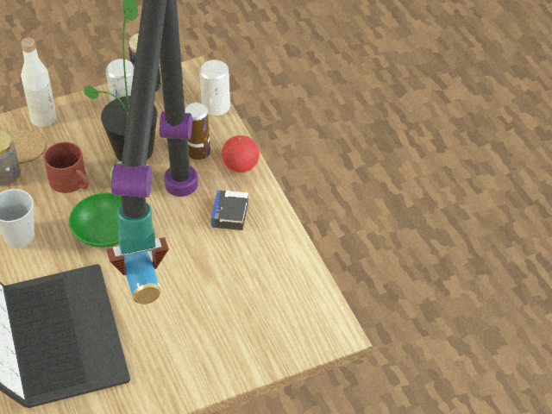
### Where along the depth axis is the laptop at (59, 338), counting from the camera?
2.40 m

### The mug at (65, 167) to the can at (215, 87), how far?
0.38 m

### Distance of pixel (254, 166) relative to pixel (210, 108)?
0.21 m

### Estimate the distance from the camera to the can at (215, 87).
2.76 m

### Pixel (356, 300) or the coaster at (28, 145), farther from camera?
pixel (356, 300)

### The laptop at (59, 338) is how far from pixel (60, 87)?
1.99 m

